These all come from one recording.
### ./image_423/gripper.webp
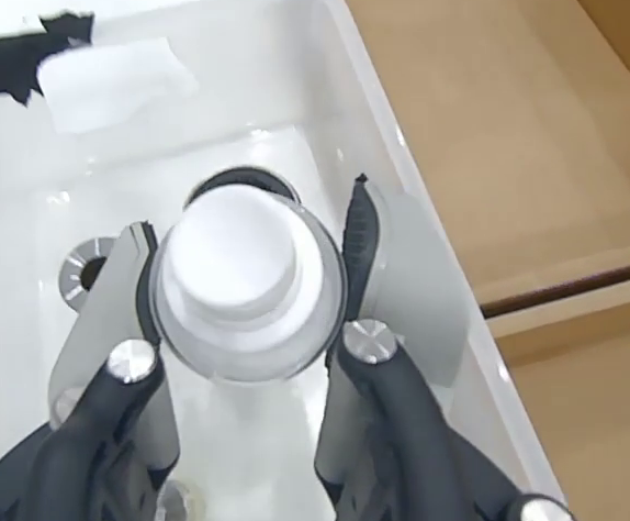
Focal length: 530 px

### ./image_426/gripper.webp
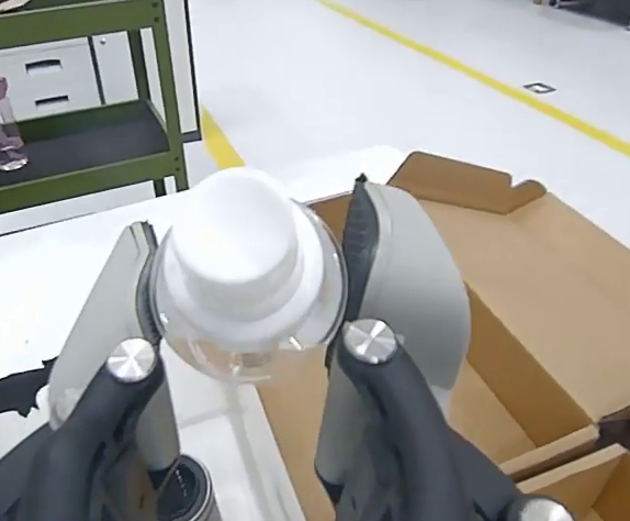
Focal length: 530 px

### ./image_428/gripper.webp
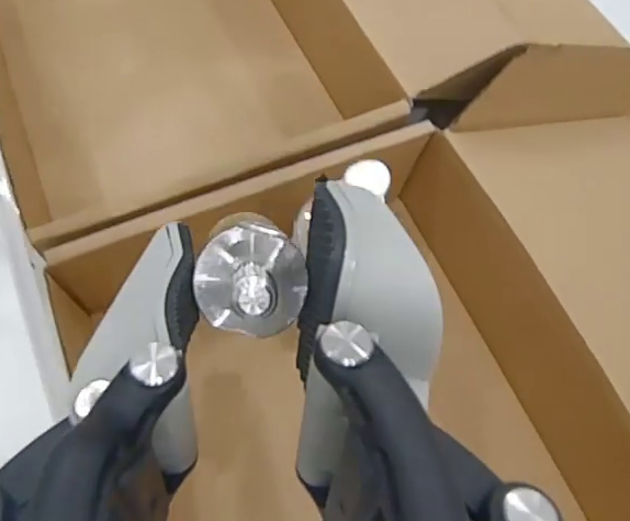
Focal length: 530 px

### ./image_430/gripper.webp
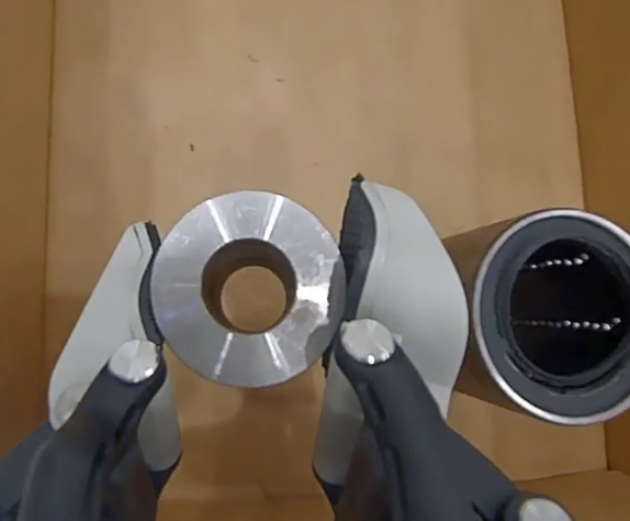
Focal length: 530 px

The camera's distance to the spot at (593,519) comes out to 17 cm.
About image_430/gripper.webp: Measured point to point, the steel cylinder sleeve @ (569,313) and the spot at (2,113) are 17 cm apart.
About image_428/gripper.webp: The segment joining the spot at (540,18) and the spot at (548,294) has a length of 30 cm.
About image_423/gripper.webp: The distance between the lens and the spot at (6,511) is 7 cm.
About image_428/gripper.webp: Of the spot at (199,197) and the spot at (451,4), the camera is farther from the spot at (451,4).
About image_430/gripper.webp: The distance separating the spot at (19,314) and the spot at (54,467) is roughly 9 cm.
